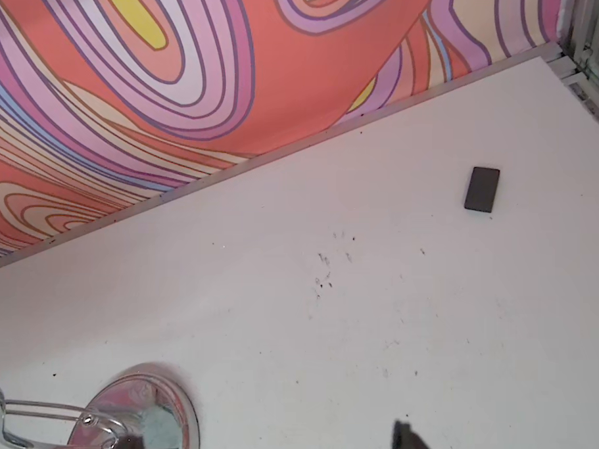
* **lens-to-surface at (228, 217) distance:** 0.55 m
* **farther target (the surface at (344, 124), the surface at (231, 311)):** the surface at (344, 124)
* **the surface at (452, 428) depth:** 0.37 m
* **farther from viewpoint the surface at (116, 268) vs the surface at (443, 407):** the surface at (116, 268)
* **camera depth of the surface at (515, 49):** 0.57 m
